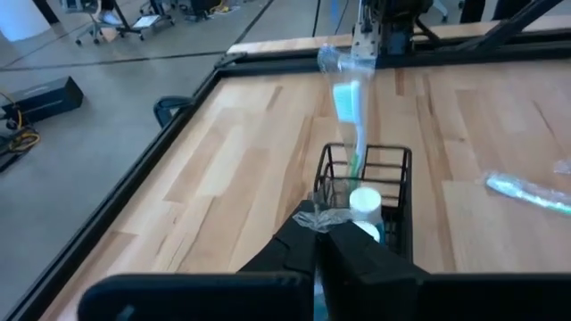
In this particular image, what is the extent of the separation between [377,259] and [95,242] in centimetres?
37.8

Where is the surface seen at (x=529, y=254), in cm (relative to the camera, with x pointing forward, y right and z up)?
(25.7, 21.8, -8.3)

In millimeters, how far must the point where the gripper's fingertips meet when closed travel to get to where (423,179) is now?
278

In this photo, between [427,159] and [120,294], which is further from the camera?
[427,159]

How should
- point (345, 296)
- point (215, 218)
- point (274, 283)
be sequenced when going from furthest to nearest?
1. point (215, 218)
2. point (345, 296)
3. point (274, 283)

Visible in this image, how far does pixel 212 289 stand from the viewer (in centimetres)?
3.5

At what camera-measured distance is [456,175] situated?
13.44 inches

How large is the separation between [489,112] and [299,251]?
1.510 ft

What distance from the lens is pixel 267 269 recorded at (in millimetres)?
59

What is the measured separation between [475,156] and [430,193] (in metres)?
0.091

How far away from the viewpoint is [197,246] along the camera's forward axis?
1.035 feet

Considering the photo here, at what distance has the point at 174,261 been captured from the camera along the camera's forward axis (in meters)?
0.304

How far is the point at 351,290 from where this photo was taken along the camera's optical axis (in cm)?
6.3

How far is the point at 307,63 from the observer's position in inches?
22.18

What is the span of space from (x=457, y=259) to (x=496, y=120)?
0.244 m

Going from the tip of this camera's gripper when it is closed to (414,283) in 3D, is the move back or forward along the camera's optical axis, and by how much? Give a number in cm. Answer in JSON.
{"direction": "back", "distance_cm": 7.2}

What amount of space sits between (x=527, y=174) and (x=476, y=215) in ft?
0.303

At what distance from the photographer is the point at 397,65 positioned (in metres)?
0.529

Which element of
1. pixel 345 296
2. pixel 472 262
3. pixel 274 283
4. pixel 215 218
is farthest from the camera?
pixel 215 218

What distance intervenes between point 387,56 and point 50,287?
0.578m

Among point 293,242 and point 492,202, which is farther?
point 492,202

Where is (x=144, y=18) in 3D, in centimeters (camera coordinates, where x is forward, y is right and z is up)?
(340.8, -171.5, 172.4)

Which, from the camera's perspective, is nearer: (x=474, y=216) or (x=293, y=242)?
(x=293, y=242)

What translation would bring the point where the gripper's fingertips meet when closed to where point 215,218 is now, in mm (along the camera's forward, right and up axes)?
(234, -96, -46)

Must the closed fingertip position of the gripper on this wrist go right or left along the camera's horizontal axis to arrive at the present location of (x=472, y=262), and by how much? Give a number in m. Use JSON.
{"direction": "right", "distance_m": 0.157}

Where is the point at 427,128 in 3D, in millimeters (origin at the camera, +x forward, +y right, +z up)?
(409, 199, 48)

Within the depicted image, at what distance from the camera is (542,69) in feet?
1.534
